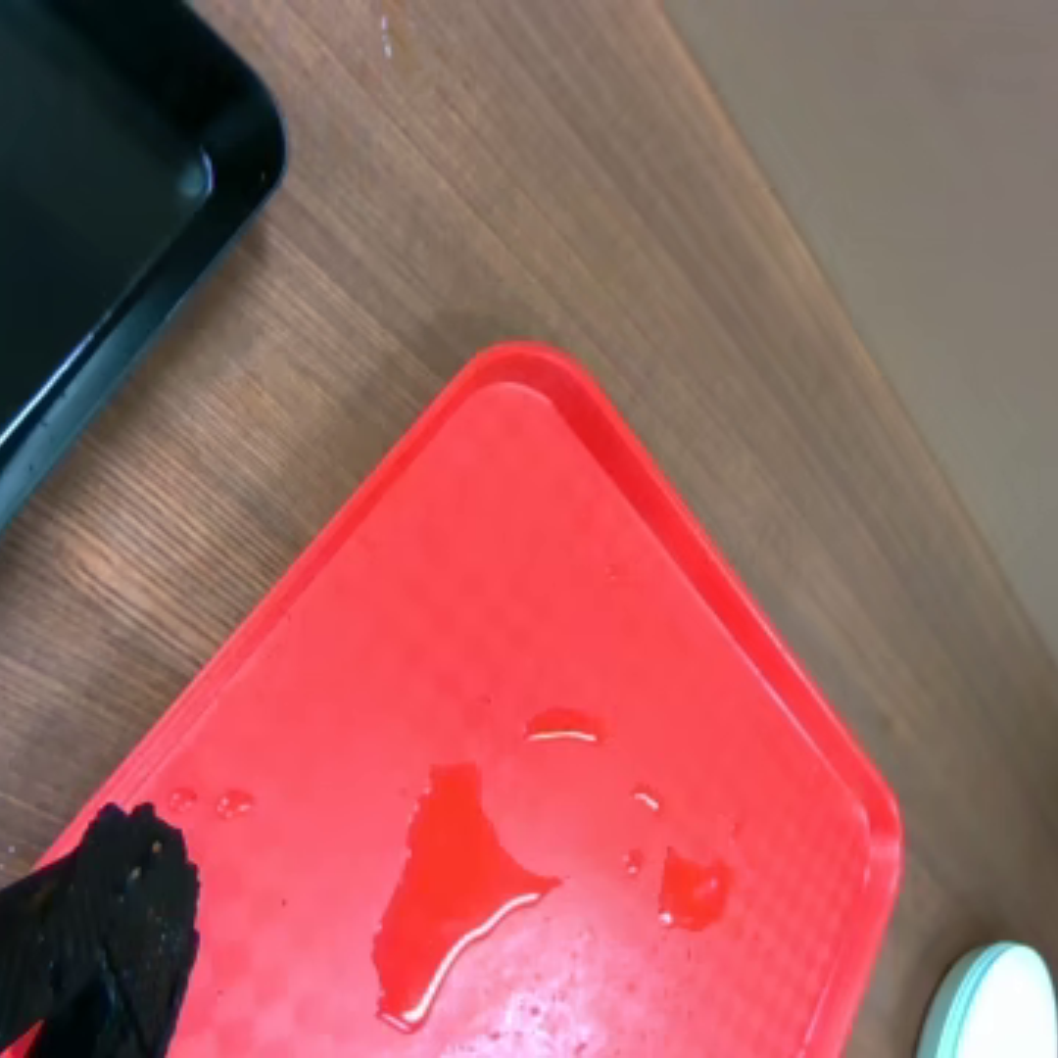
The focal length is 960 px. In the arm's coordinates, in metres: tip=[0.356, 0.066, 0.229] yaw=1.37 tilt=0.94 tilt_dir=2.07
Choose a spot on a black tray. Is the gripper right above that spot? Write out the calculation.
Black tray: pixel (7, 157)
Going straight down, the gripper lands at: (29, 702)
Gap right in the image ≈ -0.016 m
Gap up in the image ≈ 0.152 m
Image right, in the arm's axes = (cos(yaw), sin(yaw)) = (cos(1.37), sin(1.37)) = (0.199, 0.980)
Image up, in the arm's axes = (-sin(yaw), cos(yaw)) = (-0.980, 0.199)
Move = gap right × image right + gap up × image up = -0.016 × (0.199, 0.980) + 0.152 × (-0.980, 0.199) = (-0.152, 0.015) m
New position = tip + move = (0.356, 0.066) + (-0.152, 0.015) = (0.204, 0.081) m
Length of the move = √((-0.152)² + 0.015²) = 0.153 m
Lined up (within 0.02 m)? 0.153 ≥ 0.02, so no
